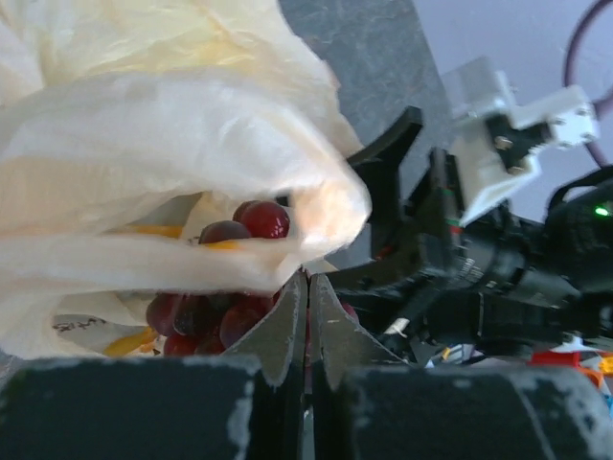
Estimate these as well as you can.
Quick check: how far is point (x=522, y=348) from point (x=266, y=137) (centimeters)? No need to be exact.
Roughly 36 centimeters.
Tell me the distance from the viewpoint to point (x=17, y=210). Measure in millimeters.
154 millimeters.
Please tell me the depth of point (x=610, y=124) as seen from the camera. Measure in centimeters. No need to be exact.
Maybe 56 centimeters.
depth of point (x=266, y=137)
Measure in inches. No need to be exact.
About 6 inches from the camera.
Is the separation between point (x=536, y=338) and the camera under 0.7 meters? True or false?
True
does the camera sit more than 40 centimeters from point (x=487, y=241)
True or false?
False
